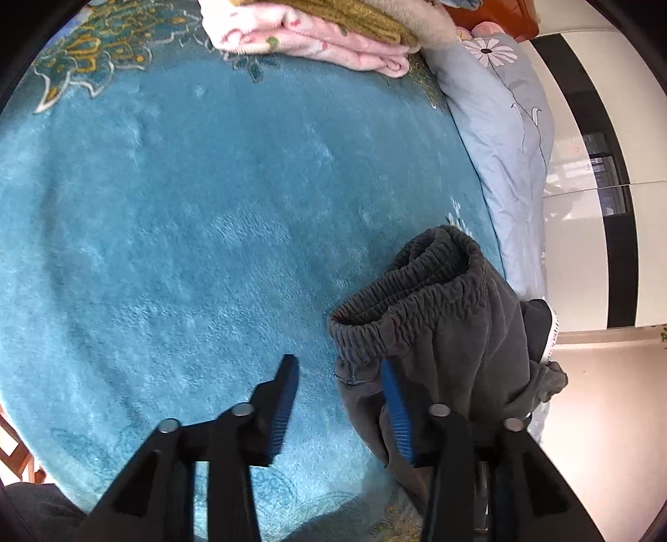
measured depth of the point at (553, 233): 50.1 inches
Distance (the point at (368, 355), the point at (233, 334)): 3.1 inches
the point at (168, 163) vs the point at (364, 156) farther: The point at (364, 156)
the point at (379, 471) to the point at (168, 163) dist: 11.8 inches
